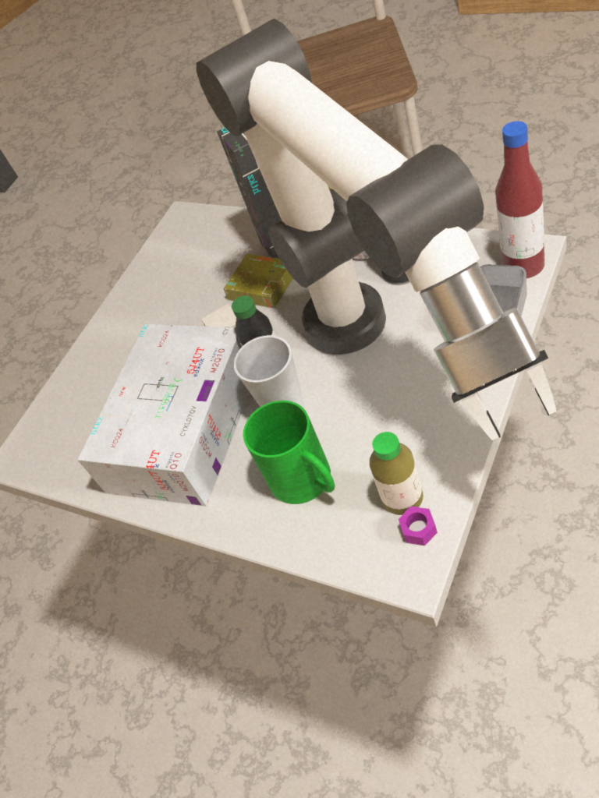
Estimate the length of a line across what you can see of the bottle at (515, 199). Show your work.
Actual span ≈ 5.9 cm
Edge pixels: (496, 200), (542, 199)
Apparent span = √((542 - 496)² + (200 - 199)²) = 46 px
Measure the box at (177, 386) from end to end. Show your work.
Actual span ≈ 25.2 cm
Edge pixels: (136, 497), (201, 326)
Apparent span = √((201 - 136)² + (497 - 326)²) = 183 px
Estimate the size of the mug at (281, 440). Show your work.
Actual span ≈ 13.3 cm
Edge pixels: (266, 404), (307, 501)
Apparent span = √((307 - 266)² + (501 - 404)²) = 105 px
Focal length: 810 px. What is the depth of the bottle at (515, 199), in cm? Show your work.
Depth = focal length × actual span / apparent span = 810 × 5.9 / 46 = 103.9 cm
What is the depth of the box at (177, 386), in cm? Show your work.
Depth = focal length × actual span / apparent span = 810 × 25.2 / 183 = 111.5 cm
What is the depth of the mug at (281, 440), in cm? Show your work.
Depth = focal length × actual span / apparent span = 810 × 13.3 / 105 = 102.6 cm
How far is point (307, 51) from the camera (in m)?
2.33
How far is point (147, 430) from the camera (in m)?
1.05
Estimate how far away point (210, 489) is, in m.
1.07
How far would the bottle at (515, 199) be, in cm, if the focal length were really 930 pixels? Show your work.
Depth = focal length × actual span / apparent span = 930 × 5.9 / 46 = 119.3 cm
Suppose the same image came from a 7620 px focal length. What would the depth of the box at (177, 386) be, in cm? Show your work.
Depth = focal length × actual span / apparent span = 7620 × 25.2 / 183 = 1049.3 cm
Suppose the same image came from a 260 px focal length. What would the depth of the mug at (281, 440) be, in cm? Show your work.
Depth = focal length × actual span / apparent span = 260 × 13.3 / 105 = 32.9 cm
